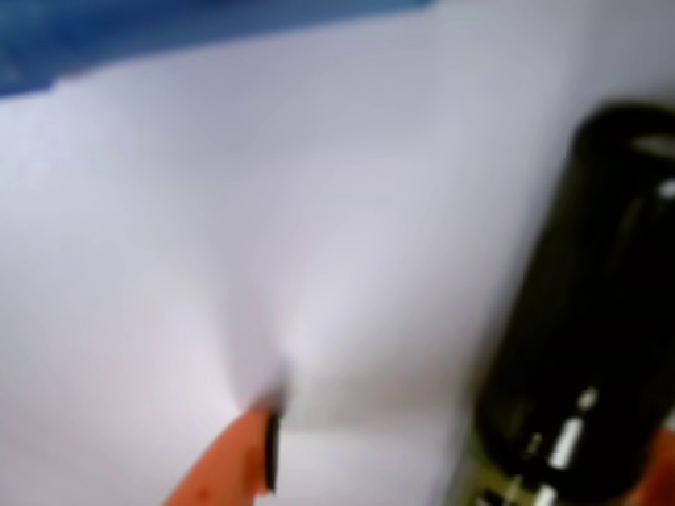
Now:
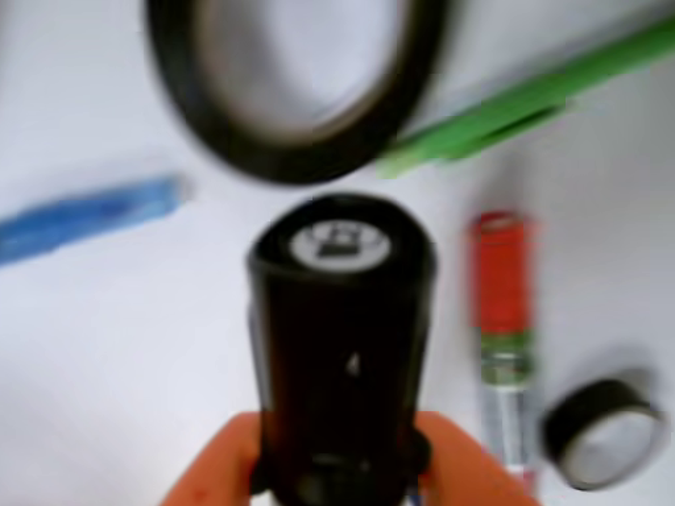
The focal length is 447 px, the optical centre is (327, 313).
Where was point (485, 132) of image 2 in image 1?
out of view
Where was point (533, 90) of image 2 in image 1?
out of view
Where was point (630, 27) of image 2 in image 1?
out of view
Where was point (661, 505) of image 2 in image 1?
out of view
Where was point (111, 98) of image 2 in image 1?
out of view
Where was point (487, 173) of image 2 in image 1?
out of view
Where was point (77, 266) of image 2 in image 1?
[151, 64]
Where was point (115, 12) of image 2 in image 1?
out of view
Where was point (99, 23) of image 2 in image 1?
out of view
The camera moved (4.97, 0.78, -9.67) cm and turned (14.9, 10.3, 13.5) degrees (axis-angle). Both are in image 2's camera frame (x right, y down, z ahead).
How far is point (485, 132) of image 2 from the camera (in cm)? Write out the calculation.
Match in image 1: out of view, so can't triangulate
Depth: about 14.1 cm
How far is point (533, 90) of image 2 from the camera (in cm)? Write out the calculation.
Match in image 1: out of view, so can't triangulate
Depth: about 13.7 cm
